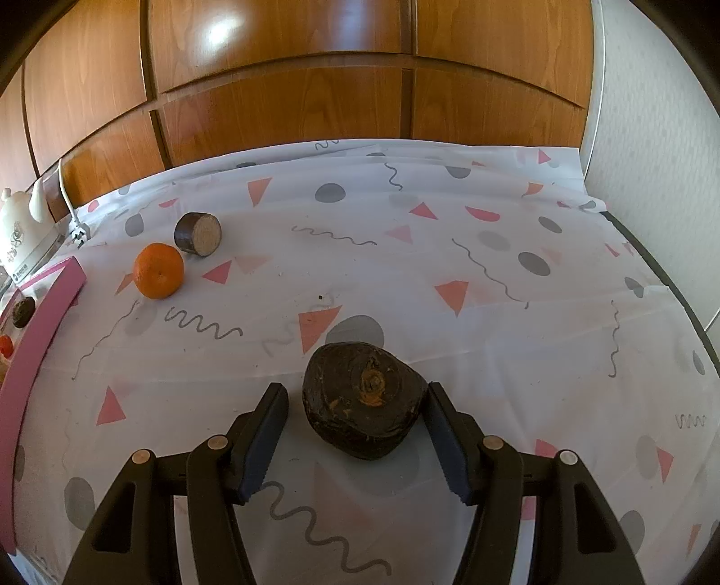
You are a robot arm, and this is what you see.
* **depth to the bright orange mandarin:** 155 millimetres
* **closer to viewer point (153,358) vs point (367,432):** point (367,432)
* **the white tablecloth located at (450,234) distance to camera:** 212 millimetres
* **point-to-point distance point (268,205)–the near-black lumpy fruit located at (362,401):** 221 millimetres
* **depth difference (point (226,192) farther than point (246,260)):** 44 millimetres
